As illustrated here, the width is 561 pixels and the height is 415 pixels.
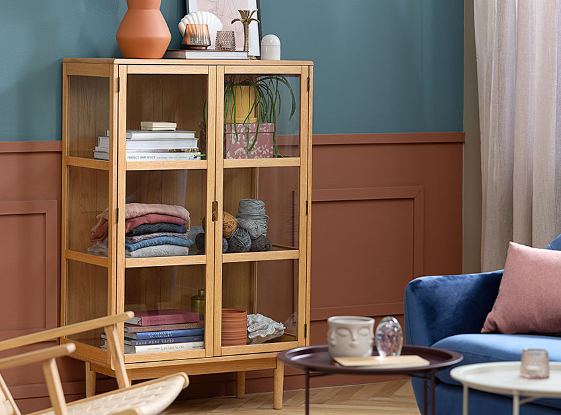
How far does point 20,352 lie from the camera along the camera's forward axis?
580 centimetres

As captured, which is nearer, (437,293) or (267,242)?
(437,293)

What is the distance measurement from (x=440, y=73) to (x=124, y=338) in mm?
2337

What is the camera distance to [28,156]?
577 cm

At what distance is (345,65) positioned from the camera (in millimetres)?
6698

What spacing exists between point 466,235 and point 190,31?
2059mm

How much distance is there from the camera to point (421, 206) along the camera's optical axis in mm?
6968

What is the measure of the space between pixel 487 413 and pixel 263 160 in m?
1.67

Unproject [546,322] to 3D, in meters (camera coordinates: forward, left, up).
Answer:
(4.80, -0.88, -0.38)

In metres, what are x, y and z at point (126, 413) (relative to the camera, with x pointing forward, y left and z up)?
(3.63, 0.38, -0.51)

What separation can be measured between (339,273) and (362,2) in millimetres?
1261

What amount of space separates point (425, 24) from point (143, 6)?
6.05 ft

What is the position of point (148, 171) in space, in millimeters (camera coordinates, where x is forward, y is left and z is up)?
(5459, 495, 135)

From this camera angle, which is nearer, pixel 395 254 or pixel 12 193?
pixel 12 193

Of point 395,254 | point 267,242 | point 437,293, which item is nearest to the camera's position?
point 437,293

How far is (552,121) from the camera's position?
5.96 metres

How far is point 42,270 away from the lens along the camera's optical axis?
5834 mm

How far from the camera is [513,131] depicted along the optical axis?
21.2ft

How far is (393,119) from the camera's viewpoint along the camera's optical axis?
22.6ft

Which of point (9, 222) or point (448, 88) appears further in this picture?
point (448, 88)

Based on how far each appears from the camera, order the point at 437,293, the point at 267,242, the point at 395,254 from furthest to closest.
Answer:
the point at 395,254 > the point at 267,242 > the point at 437,293

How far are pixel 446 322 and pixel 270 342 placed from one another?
1.16 m

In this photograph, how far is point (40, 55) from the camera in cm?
576
